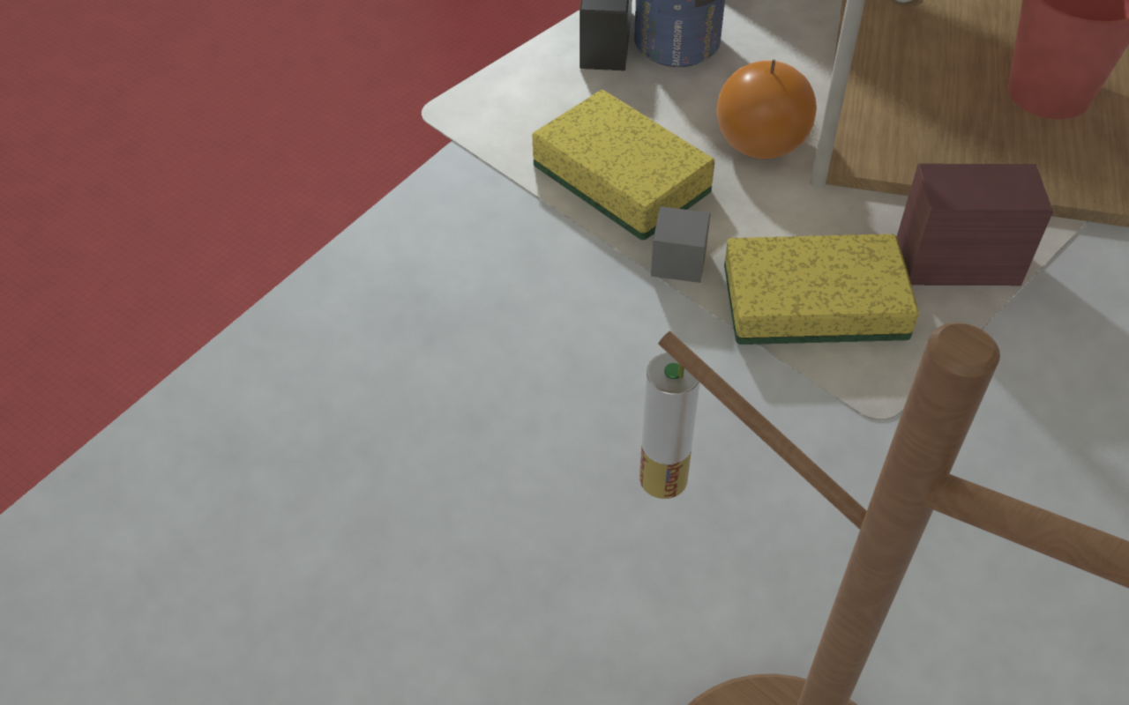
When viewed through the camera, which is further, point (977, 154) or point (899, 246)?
point (977, 154)

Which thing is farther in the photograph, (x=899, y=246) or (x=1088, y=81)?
(x=1088, y=81)

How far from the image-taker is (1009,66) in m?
0.89

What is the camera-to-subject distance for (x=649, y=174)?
78.9 cm

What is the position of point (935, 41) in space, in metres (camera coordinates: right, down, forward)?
(0.295, -0.247, 0.915)

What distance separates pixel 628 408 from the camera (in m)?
0.70

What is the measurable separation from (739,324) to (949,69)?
328 mm

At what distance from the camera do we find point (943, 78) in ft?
2.90

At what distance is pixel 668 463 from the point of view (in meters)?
0.41

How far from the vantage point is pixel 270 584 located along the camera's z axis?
2.066 feet

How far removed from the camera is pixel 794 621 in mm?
612

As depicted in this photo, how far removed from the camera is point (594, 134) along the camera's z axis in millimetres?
817

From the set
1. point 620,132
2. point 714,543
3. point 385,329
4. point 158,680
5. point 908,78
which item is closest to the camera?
point 158,680

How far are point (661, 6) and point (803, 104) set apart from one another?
0.15 metres

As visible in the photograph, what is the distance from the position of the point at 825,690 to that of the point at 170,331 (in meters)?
1.67

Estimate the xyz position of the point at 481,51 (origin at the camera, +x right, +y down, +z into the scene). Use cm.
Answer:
(-17.3, -62.6, 239.0)

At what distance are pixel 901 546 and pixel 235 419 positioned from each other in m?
0.47
